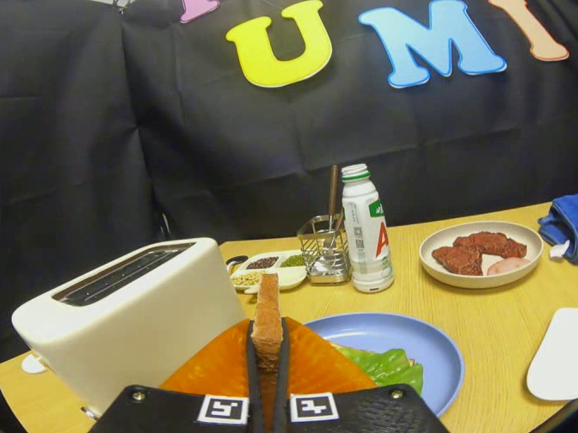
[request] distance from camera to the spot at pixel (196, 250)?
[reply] 9.4 inches
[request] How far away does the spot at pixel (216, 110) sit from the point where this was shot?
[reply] 29.2 inches
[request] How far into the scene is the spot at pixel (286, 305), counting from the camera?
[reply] 16.0 inches
